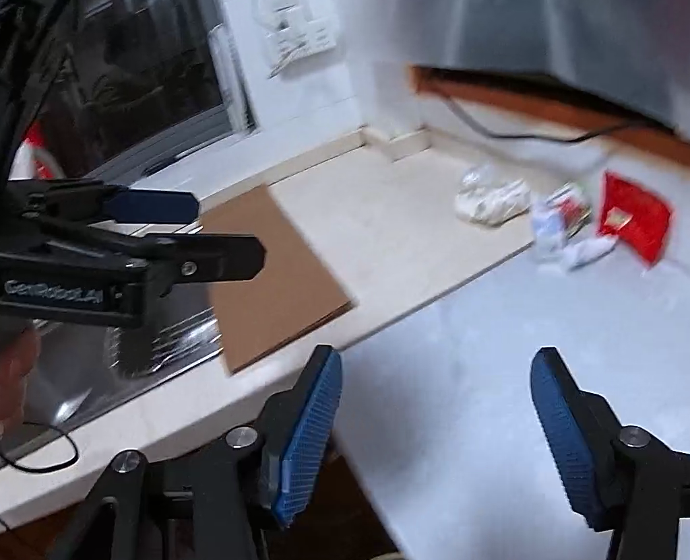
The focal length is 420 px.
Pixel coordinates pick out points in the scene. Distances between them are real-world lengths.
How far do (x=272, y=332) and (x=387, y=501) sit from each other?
1.000ft

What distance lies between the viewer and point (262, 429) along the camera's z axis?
91 millimetres

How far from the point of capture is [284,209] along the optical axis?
907 mm

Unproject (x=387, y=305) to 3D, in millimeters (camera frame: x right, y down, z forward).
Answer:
(59, 36, 576)

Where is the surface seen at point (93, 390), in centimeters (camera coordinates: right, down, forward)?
(-45.7, 19.8, 63.0)

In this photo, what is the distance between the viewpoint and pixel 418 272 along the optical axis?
60.6 cm

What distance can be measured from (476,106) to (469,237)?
265 mm

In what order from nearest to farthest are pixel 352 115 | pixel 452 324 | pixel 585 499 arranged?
1. pixel 585 499
2. pixel 452 324
3. pixel 352 115

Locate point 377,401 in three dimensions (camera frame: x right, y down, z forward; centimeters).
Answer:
(3.4, 13.9, 46.3)

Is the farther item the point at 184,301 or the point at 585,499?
the point at 184,301

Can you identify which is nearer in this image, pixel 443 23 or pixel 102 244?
pixel 102 244

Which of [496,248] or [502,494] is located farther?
[496,248]

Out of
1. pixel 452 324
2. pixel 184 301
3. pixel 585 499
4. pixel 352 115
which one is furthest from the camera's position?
pixel 352 115

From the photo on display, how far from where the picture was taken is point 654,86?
1.033 feet

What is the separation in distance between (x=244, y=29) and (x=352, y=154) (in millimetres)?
424

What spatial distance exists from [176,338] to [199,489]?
2.109ft

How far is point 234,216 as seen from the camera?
0.944 meters

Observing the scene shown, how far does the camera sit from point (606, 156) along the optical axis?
469 mm

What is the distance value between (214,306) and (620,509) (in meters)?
0.692

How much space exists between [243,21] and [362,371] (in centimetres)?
82.6

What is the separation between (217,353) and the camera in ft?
1.968

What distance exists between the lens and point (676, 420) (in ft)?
0.984

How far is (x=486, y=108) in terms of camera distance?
67.1 cm
